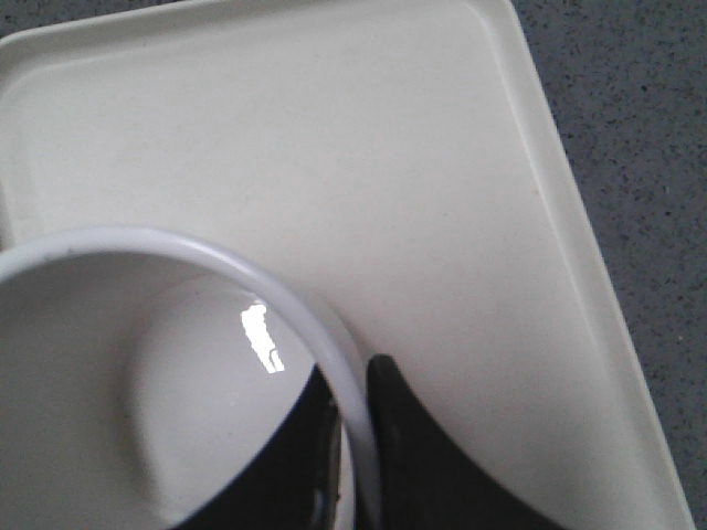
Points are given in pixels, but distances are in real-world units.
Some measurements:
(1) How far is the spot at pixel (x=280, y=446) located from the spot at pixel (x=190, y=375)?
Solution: ~10.3 cm
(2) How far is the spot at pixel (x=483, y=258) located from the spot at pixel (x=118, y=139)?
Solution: ~14.6 cm
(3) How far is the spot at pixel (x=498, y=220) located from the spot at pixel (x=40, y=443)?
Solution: ~17.0 cm
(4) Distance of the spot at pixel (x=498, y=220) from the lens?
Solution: It's 21.7 cm away.
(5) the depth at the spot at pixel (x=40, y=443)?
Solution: It's 14.0 cm away.
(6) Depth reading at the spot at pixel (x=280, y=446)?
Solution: Roughly 8.0 cm.
